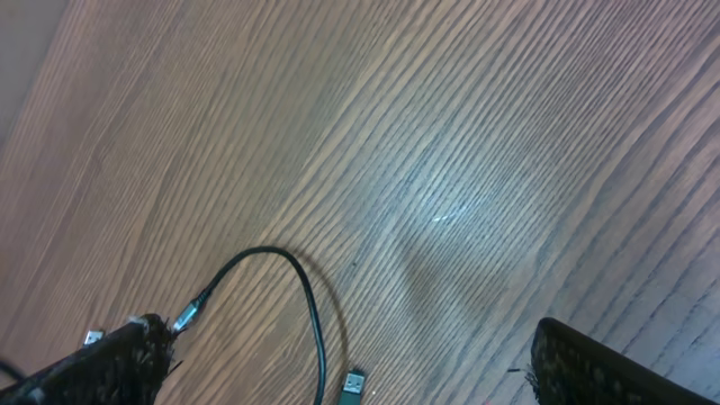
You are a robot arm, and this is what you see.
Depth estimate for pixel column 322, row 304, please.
Somewhere near 10.5in.
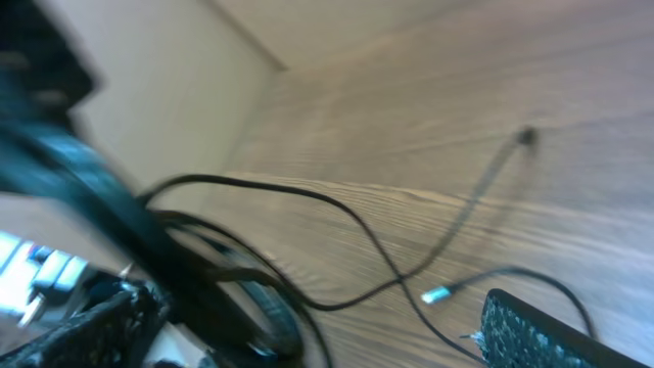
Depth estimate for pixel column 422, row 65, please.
Somewhere near 23.8in.
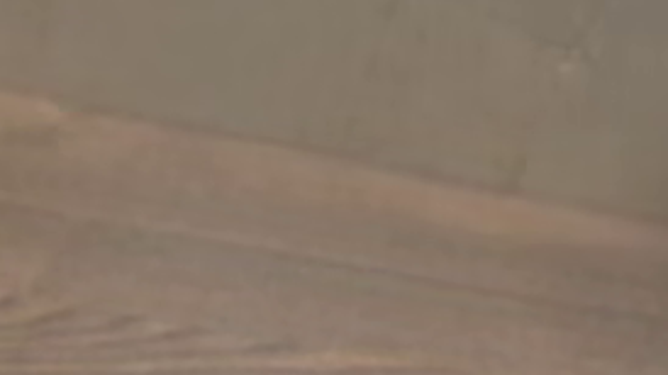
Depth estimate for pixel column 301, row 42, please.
Somewhere near 23.8in.
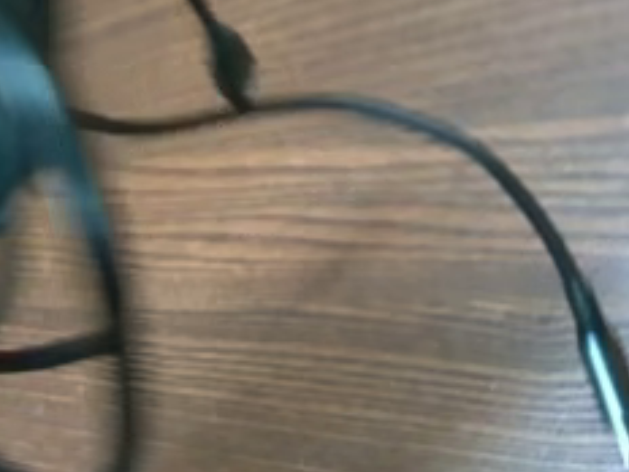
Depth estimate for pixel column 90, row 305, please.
Somewhere near 15.7in.
